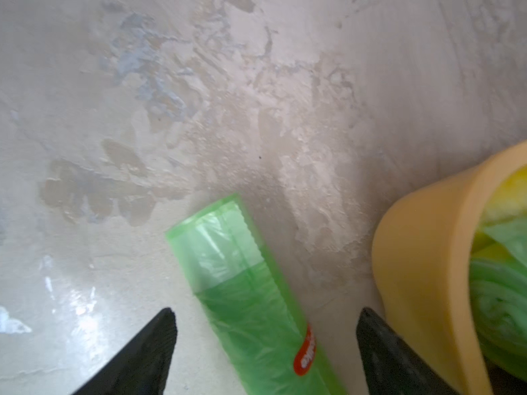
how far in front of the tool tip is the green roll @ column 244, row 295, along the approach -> I'd say 1.4cm.
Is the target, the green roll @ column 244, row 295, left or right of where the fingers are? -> Left.
